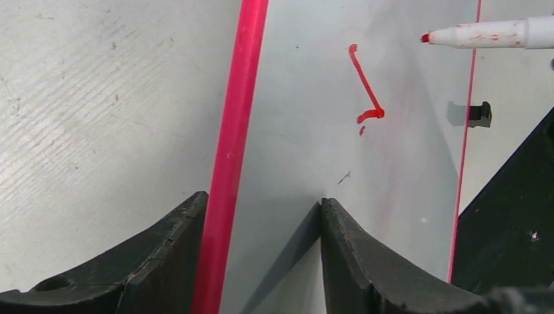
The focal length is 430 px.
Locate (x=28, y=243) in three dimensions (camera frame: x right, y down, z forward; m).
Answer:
(-0.153, 0.053, 0.265)

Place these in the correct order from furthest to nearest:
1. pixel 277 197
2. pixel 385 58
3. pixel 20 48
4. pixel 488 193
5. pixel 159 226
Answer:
1. pixel 488 193
2. pixel 20 48
3. pixel 385 58
4. pixel 277 197
5. pixel 159 226

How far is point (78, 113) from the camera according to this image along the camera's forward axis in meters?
0.274

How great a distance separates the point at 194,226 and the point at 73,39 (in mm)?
204

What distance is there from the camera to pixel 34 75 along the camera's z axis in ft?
0.868

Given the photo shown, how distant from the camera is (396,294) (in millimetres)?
68

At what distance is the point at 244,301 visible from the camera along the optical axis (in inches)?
4.95

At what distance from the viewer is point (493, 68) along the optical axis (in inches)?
15.75

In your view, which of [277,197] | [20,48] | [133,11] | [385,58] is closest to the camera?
[277,197]

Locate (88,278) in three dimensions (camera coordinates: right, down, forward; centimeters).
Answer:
(-3.5, 2.2, 7.9)

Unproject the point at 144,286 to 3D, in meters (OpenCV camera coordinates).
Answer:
(-0.025, 0.025, 0.083)

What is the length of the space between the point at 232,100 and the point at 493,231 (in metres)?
0.370

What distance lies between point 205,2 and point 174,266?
0.240m

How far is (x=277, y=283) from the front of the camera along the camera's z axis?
0.138 meters

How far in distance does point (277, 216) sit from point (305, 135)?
0.030 metres

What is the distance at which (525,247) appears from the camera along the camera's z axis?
0.419 metres

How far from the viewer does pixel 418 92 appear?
0.791 feet

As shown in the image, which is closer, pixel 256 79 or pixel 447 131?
pixel 256 79

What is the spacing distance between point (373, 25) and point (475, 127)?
9.98 inches

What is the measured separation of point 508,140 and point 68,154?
14.96 inches

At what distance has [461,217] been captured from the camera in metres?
0.393

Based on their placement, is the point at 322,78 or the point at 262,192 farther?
the point at 322,78

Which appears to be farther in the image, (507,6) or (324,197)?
(507,6)
